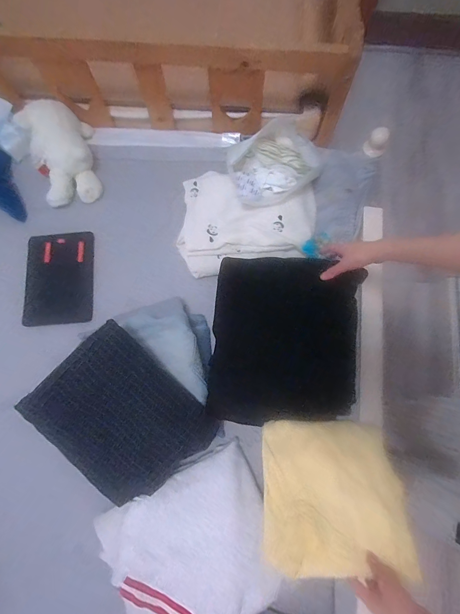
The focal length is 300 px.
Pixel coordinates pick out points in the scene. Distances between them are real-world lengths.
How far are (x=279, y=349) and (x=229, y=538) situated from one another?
38.0 centimetres

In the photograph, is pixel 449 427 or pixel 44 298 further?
pixel 44 298

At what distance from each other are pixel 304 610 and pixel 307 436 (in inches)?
13.16

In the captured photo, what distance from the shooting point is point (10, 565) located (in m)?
0.72

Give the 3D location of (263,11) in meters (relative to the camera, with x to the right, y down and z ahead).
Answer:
(0.121, -1.081, 1.117)

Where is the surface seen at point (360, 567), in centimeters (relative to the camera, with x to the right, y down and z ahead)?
(21.2, 42.2, 49.3)

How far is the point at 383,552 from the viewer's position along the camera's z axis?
1.633 ft

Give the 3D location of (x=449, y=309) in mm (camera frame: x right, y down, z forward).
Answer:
(875, 12, 1218)

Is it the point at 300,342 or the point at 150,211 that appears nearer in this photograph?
the point at 300,342

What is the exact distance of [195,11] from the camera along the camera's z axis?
1142 mm

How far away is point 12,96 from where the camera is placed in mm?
801

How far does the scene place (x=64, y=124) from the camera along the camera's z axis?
2.674ft

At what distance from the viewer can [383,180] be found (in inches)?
58.87

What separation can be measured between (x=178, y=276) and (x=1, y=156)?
601 millimetres

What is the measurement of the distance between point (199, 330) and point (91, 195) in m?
0.48

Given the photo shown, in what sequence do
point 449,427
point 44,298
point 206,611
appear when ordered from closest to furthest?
point 206,611
point 449,427
point 44,298

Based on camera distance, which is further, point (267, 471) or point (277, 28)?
point (277, 28)

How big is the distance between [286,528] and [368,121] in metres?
1.69

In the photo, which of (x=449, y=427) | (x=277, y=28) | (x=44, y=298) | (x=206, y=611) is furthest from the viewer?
(x=277, y=28)

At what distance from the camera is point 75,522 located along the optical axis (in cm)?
87.4

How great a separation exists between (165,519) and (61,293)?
569 millimetres

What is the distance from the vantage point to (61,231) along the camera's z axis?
2.653ft

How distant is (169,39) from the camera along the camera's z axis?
1282 mm
